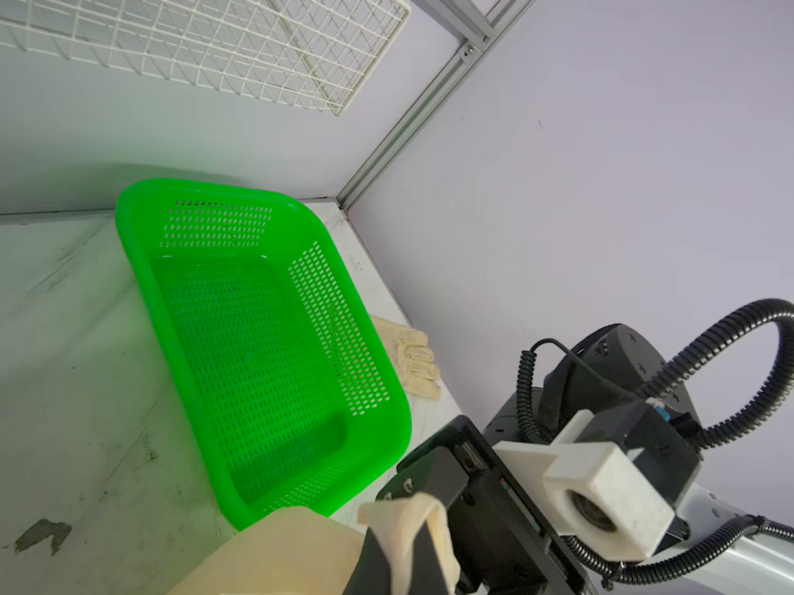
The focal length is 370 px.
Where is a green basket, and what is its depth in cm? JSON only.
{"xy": [285, 377], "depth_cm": 50.7}
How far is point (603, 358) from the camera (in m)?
0.22
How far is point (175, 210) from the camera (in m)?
0.43
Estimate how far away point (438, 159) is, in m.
0.71
